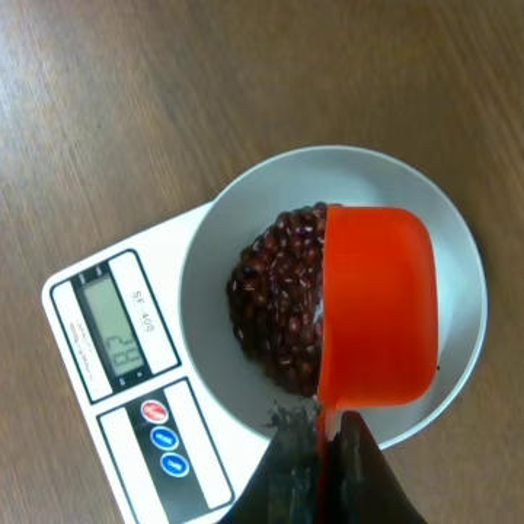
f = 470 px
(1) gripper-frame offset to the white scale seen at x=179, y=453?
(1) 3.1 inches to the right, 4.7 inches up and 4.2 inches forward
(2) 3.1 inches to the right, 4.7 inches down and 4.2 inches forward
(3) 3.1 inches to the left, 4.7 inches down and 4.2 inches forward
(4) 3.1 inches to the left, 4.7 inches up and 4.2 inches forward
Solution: 3
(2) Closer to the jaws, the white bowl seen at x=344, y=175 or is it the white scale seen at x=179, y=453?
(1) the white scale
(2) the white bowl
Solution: 2
